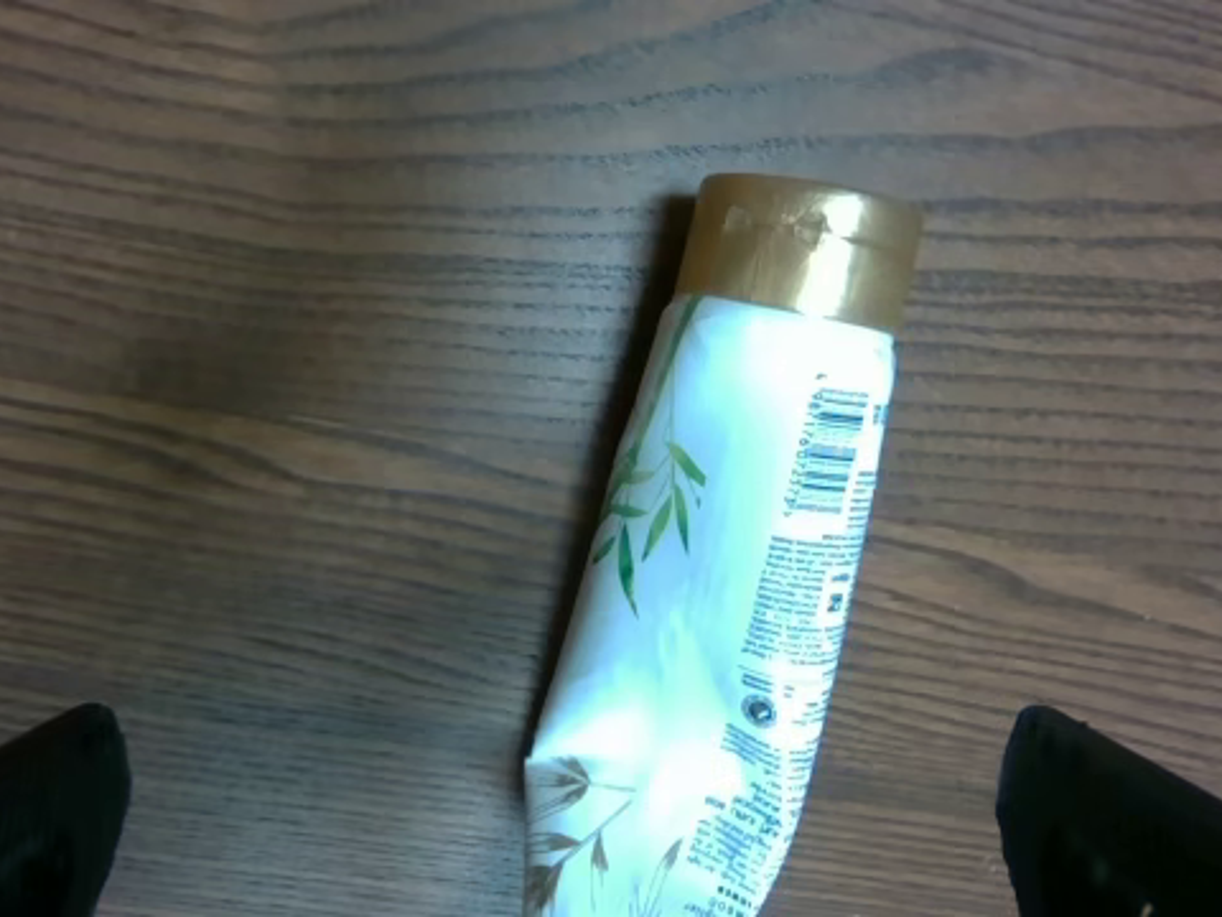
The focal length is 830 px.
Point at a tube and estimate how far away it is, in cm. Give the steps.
Pixel: (668, 765)
Edges: (598, 526), (848, 597)
Apparent size = sqrt((848 - 598)^2 + (597 - 526)^2) = 260 px
Physical size: about 5.7 cm
Depth = focal length * physical size / apparent size = 830 * 5.7 / 260 = 18.2 cm
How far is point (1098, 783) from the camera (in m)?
0.07
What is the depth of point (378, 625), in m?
0.21
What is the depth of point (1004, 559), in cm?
22.8
